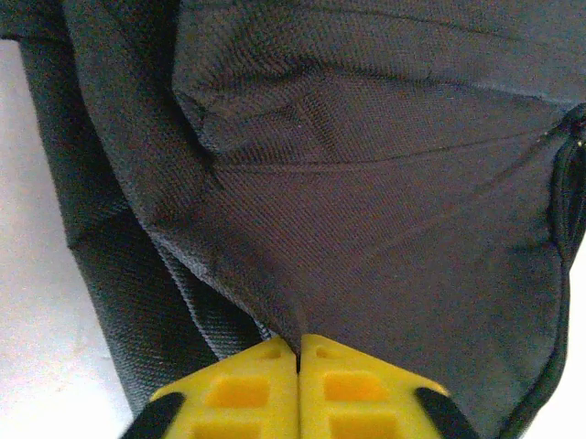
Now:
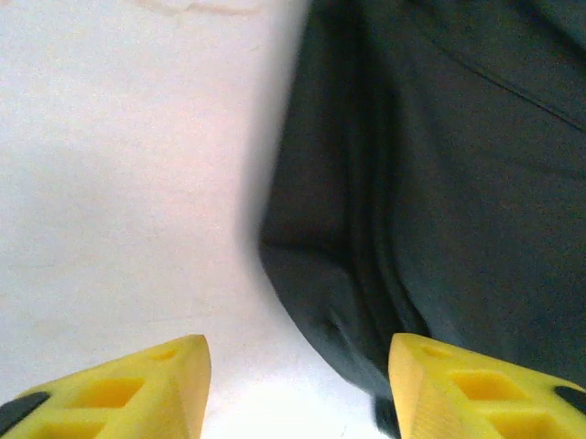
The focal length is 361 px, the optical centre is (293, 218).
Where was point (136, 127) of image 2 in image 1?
out of view
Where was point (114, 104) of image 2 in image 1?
out of view
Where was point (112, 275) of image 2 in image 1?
out of view
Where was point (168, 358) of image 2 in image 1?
on the gripper
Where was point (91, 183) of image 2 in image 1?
out of view
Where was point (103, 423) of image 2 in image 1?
on the gripper
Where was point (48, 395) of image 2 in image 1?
on the gripper
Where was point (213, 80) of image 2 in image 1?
out of view
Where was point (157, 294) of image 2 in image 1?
out of view
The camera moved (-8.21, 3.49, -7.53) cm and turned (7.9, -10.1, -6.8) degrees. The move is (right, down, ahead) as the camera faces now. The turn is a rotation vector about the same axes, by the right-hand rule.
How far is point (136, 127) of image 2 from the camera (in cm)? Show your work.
Match in image 1: out of view, so can't triangulate
Depth ≈ 12.6 cm
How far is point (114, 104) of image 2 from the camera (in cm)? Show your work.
Match in image 1: out of view, so can't triangulate
Depth ≈ 12.2 cm
